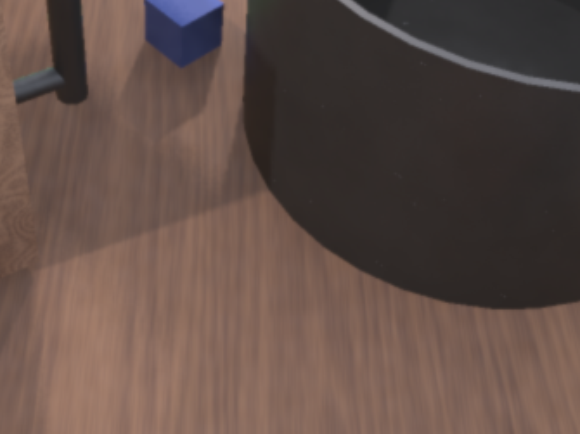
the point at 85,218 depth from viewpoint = 40 cm
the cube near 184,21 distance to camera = 44 cm
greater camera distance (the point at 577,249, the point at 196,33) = The point at 196,33
